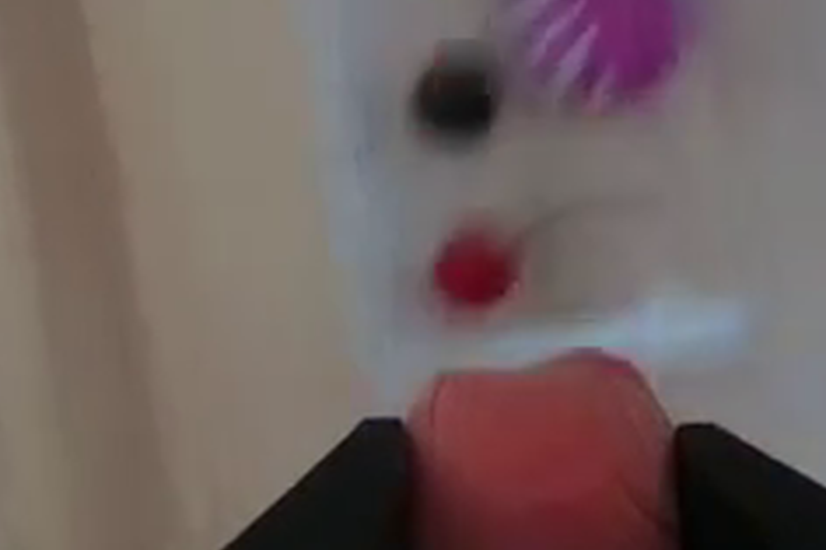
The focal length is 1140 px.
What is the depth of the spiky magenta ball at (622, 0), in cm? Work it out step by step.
Physical size: about 4.4 cm
Opposite edges: (509, 0), (687, 0)
Size in pixels = 687 - 509 = 178 px
Depth = focal length * physical size / size in pixels = 1140 * 4.4 / 178 = 28.2 cm
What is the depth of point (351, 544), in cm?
7.8
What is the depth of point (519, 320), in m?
0.32
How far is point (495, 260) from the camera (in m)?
0.32
